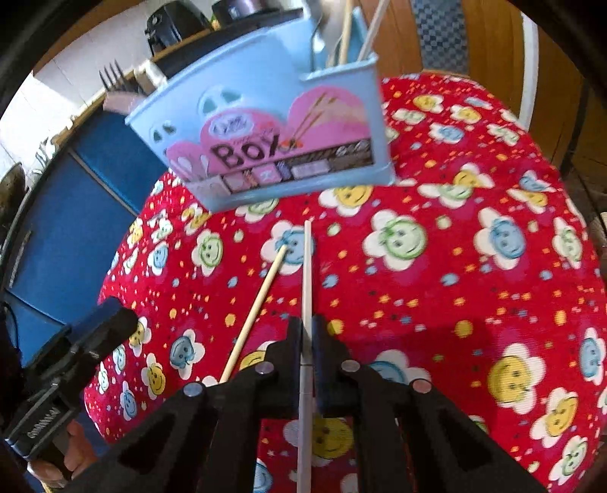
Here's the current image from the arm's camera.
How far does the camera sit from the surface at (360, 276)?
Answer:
137 mm
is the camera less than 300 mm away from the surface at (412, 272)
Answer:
yes
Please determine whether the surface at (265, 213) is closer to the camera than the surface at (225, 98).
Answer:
no
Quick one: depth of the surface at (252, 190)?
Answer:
185 mm
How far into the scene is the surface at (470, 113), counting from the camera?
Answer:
179 mm
